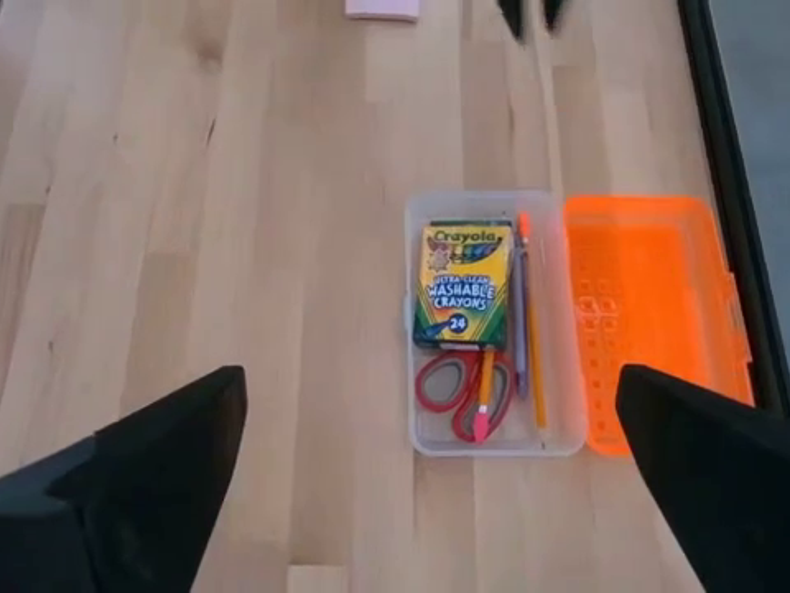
**Facing the same way as the lens, would the orange lid be off to your right or left? Return JSON.**
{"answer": "right"}

**Does the left side of the frame lie nearer to the orange lid than the right side does? Return JSON.**
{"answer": "no"}

